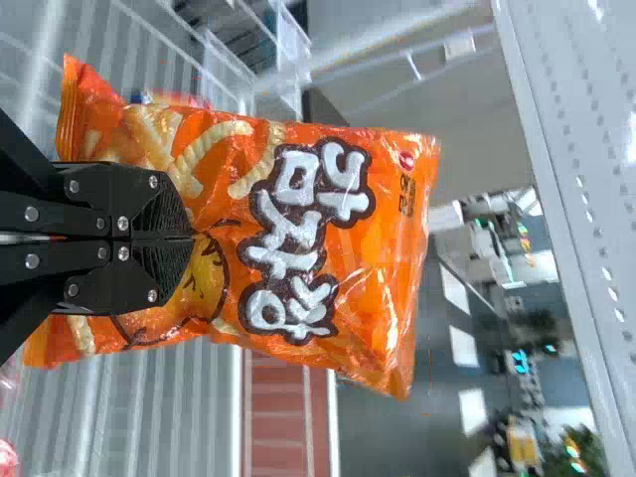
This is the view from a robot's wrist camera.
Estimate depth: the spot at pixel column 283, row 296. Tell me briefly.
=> The camera is 17.9 cm from the spot at pixel column 283, row 296.
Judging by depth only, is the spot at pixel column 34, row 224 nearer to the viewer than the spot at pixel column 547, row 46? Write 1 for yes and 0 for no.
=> 1
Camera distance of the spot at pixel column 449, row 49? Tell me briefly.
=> Estimated at 161.9 cm.
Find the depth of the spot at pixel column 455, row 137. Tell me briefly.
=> Estimated at 164.8 cm.
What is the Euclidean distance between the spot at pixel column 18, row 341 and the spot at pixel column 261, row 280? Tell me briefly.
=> Best guess: 9.5 cm.
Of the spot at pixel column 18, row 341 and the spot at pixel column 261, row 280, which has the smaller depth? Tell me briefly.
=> Going with the spot at pixel column 18, row 341.
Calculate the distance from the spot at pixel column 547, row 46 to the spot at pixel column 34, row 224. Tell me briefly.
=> My estimate is 42.7 cm.
